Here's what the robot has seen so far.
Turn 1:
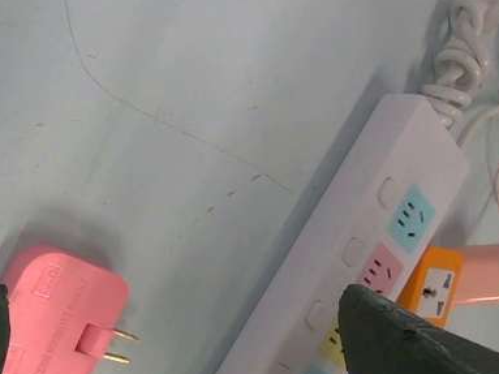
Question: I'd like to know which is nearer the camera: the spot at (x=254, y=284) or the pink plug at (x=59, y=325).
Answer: pink plug at (x=59, y=325)

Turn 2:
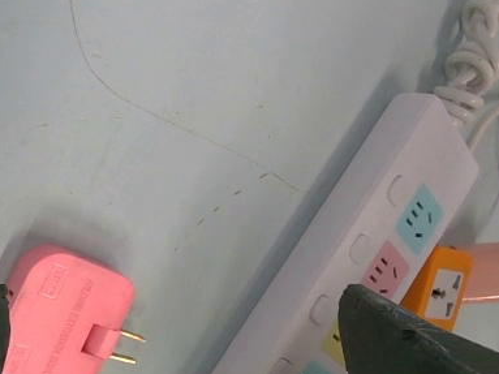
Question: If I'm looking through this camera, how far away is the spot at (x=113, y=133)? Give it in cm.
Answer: 25.4

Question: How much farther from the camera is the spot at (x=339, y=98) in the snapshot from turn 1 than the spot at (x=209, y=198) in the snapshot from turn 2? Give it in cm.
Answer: 5.4

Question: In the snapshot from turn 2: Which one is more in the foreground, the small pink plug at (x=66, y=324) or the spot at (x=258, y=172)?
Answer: small pink plug at (x=66, y=324)

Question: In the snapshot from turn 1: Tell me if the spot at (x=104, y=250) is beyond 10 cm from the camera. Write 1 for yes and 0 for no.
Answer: 1

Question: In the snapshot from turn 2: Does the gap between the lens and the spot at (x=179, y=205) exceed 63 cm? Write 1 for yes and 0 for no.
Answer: 0

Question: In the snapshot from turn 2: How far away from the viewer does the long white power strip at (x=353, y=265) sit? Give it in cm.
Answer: 32.7

